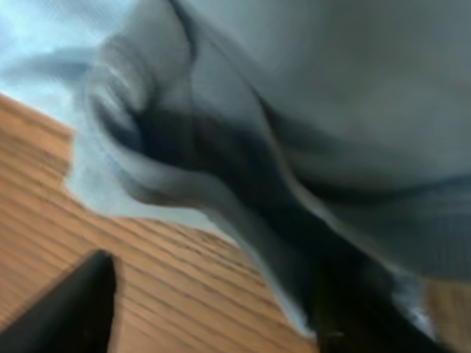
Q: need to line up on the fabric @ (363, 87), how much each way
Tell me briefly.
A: Jog 37 mm to the right and 32 mm up.
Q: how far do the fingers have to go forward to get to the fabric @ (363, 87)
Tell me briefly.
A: Something like 28 mm.
